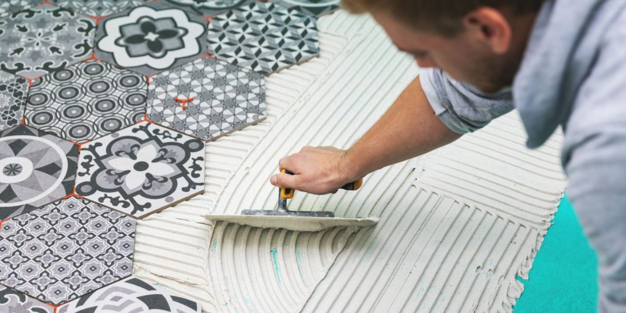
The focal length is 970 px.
The z-distance from the camera to the geometric pattern tile near (141, 169) is 1.64 m.
The distance from the camera to the notched trowel near (296, 216) is 1.49 m.
The distance from the concentric circle tile near (87, 101) to the notched trowel near (296, 216) is 0.50 m.
From where the picture was taken, the concentric circle tile near (87, 101) is about 1.75 m away.
From where the picture was taken, the spot at pixel (67, 141) is about 1.68 m away.
